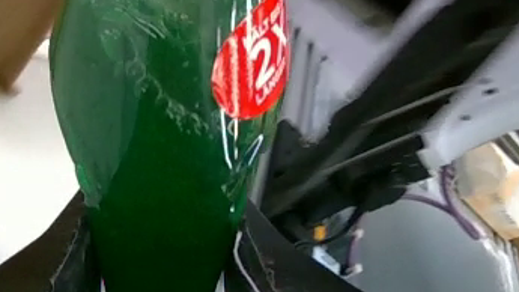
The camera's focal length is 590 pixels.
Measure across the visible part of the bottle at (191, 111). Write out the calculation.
Real size ≈ 4.2 cm
Opposite edges: (56, 111), (279, 111)
Size in the image = 279 − 56 = 223 px
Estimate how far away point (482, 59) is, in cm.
18.2
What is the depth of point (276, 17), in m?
0.097
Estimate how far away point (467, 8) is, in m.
0.167
